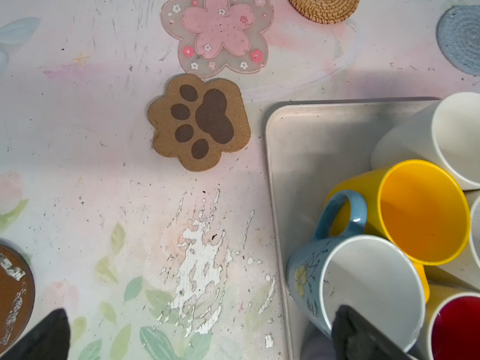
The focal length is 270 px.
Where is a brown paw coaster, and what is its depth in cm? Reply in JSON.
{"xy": [197, 118], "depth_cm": 33.6}
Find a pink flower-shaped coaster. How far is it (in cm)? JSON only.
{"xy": [219, 19], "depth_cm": 36.9}
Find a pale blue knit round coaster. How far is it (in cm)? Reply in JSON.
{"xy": [475, 39], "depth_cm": 38.7}
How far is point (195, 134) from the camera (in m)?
0.331
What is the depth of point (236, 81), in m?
0.352
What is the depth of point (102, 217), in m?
0.305
